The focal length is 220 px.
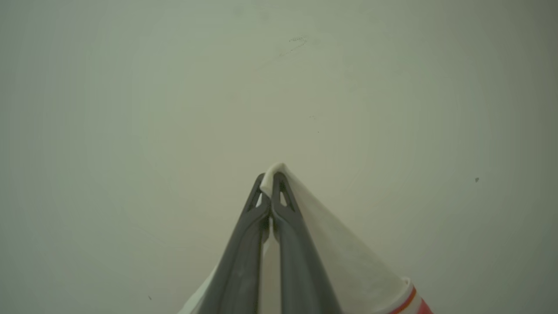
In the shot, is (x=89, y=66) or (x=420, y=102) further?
(x=89, y=66)

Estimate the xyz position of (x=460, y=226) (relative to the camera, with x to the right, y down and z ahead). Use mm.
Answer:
(321, 94, 365)

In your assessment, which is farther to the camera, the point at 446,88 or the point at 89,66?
the point at 89,66

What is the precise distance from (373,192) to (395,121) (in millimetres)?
132

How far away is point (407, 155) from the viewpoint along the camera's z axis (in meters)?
0.37

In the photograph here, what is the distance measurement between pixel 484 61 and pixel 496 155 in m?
0.16

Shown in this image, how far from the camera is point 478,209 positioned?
357 mm

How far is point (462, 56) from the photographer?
0.34 m

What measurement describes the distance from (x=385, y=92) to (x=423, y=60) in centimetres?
7.8

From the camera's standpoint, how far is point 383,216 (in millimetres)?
380

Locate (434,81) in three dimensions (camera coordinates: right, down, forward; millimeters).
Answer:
(263, -157, 351)

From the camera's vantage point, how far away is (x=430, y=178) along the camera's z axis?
1.196ft

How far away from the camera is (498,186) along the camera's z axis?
0.35m

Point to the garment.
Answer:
(339, 257)

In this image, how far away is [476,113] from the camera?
1.138ft

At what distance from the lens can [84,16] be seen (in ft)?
1.36

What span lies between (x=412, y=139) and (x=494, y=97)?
0.15m
